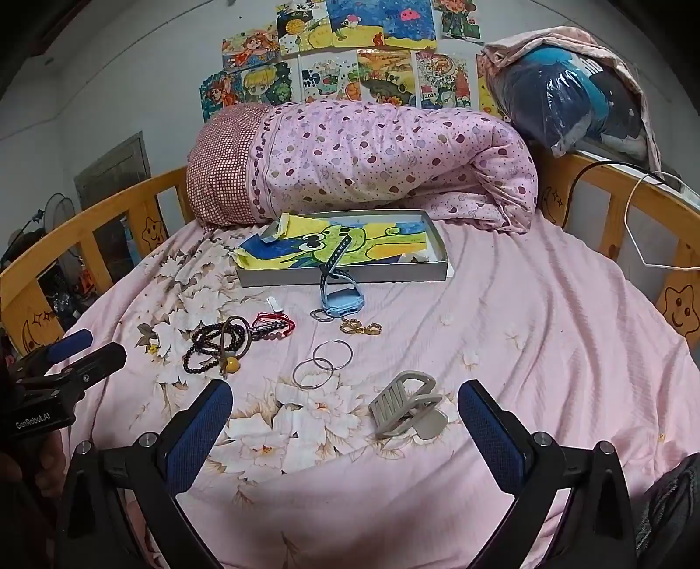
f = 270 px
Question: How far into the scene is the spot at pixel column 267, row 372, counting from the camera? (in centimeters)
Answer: around 28.7 cm

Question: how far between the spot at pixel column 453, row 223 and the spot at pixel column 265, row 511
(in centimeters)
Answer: around 61.2 cm

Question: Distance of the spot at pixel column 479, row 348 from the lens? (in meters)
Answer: around 0.269 m

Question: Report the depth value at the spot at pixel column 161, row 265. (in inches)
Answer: around 21.3 in

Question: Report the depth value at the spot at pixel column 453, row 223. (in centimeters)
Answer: around 55.8 cm

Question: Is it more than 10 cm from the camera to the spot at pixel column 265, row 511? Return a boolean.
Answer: true

